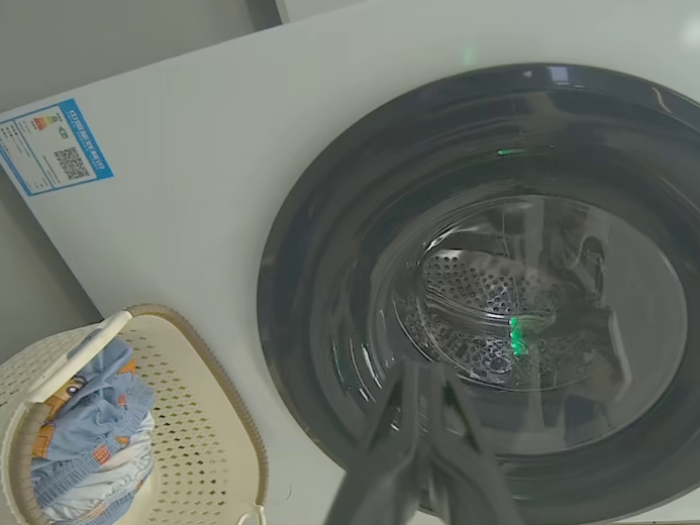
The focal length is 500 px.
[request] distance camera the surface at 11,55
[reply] It's roughly 56.1 cm from the lens.
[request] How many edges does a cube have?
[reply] Twelve edges.
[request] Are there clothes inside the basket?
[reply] Yes, there are.
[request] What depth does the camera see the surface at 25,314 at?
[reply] It's 51.4 cm away.
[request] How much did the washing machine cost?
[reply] The photo doesn't show what the washing machine cost, so I can't tell.
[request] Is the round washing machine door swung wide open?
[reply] No, it's closed.
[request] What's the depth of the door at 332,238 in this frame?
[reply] That's 42.6 cm.
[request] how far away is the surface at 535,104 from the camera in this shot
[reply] Approximately 34.2 cm.
